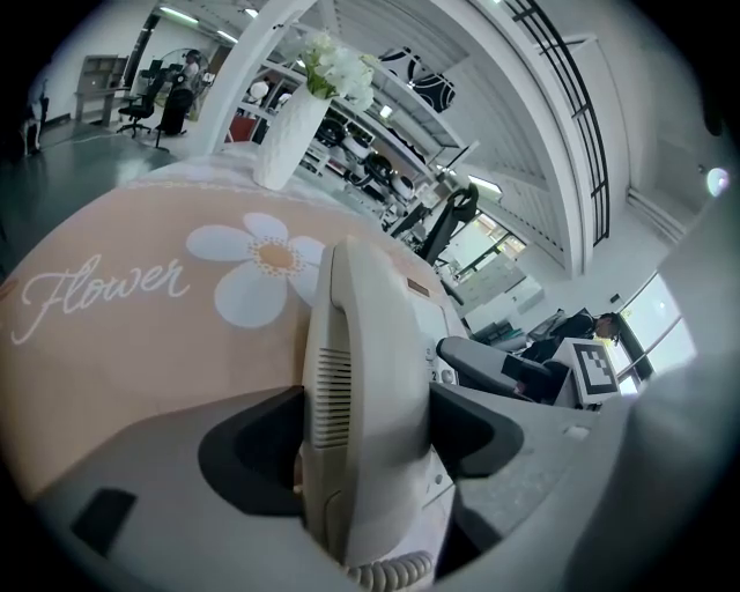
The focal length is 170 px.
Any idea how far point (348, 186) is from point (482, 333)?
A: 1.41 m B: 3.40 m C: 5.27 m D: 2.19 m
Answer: B
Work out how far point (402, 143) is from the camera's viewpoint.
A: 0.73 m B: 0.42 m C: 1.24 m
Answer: C
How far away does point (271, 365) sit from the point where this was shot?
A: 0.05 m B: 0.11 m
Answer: B
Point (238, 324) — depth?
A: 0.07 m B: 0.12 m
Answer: B
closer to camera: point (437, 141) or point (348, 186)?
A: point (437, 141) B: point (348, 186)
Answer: A
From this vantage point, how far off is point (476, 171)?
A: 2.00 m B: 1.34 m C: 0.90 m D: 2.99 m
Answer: D
